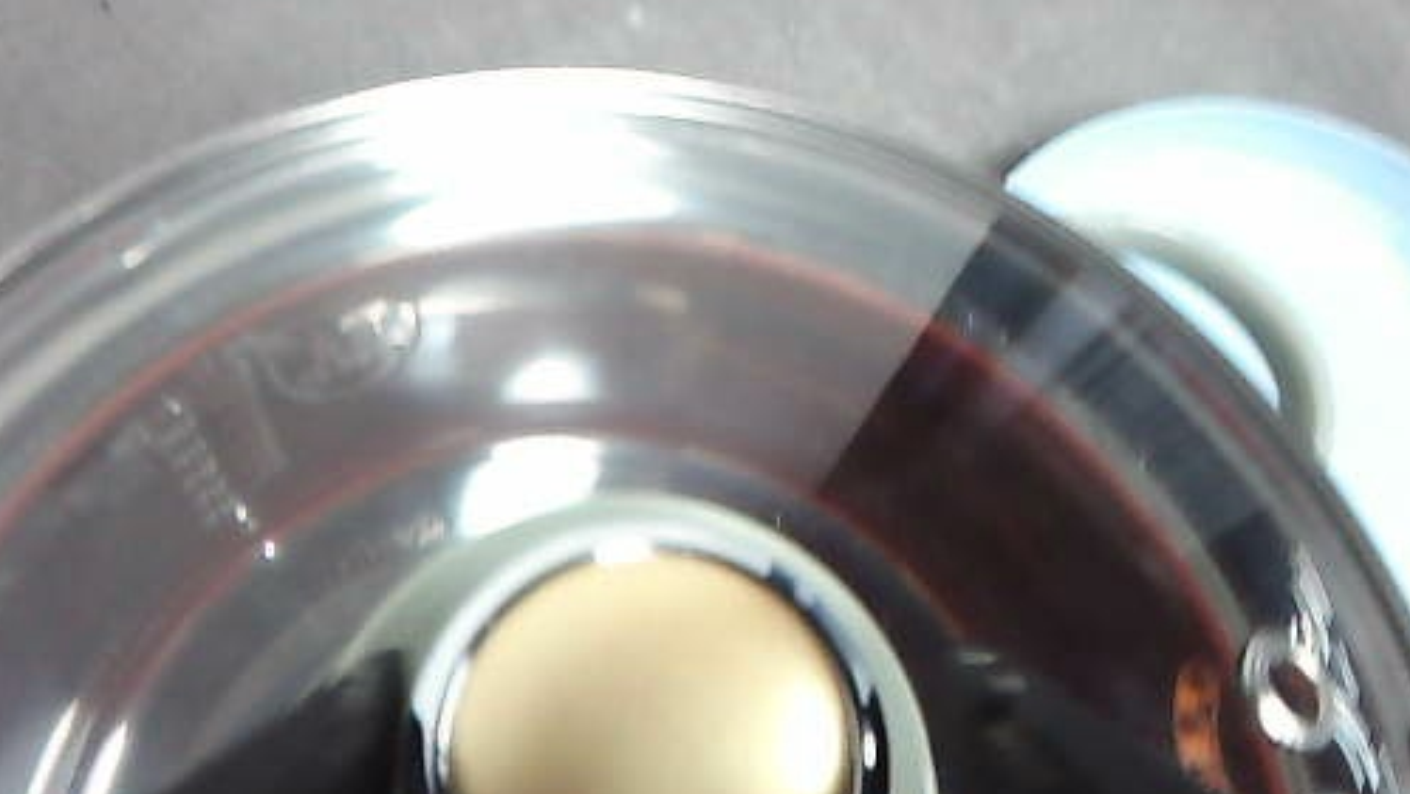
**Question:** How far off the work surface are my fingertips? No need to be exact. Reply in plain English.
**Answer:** To bring its tips level with the work surface, the hand must descend 19 cm.

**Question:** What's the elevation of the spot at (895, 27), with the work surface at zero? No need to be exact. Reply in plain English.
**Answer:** The spot at (895, 27) is 0 cm above the work surface.

